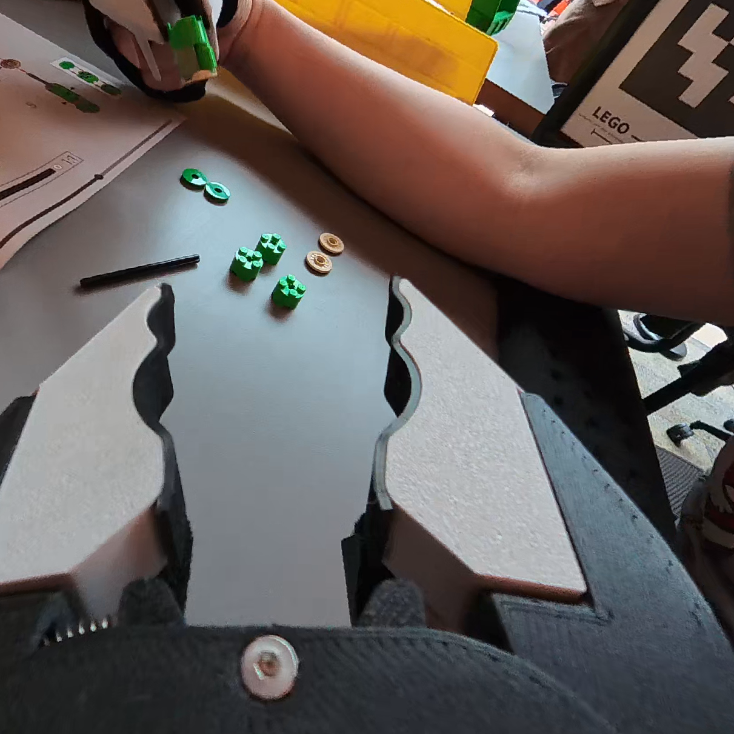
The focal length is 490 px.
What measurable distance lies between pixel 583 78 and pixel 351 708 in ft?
2.312

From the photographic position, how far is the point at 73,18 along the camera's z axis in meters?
0.315

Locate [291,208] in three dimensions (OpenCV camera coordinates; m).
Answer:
(-0.054, -0.109, 0.317)

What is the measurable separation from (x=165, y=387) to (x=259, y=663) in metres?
0.065

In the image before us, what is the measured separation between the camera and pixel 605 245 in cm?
32.9

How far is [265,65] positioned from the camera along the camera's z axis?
1.072 ft

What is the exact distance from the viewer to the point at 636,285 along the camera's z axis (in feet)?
1.101

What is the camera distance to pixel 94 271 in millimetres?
207

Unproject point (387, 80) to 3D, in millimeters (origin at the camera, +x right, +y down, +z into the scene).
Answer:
(11, -201, 330)

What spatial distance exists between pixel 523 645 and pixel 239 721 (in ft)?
0.107

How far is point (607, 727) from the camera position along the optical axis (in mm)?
54

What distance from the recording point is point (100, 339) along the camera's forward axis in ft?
0.320

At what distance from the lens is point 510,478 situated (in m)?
0.081

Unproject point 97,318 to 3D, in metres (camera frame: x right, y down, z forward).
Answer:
(-0.119, -0.022, 0.195)

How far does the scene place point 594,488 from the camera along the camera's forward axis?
0.082m

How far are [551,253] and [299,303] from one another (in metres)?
0.177
